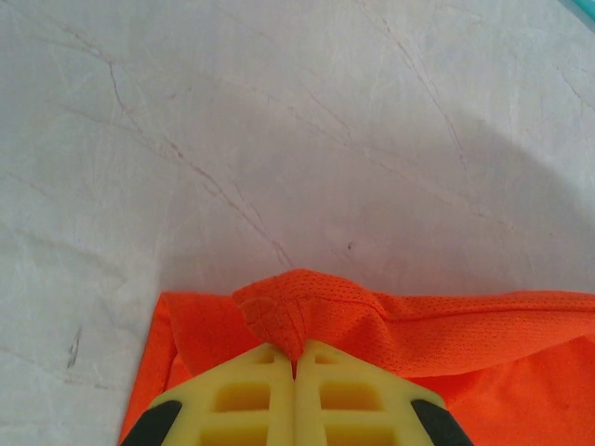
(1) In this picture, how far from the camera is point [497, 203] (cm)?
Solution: 20.1 cm
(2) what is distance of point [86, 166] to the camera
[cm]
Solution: 12.7 cm
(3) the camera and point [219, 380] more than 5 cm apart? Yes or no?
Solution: yes
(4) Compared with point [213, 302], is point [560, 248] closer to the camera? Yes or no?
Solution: no
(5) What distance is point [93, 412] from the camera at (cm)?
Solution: 12.8 cm
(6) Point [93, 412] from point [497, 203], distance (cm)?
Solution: 21.3 cm
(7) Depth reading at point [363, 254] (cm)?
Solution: 16.9 cm
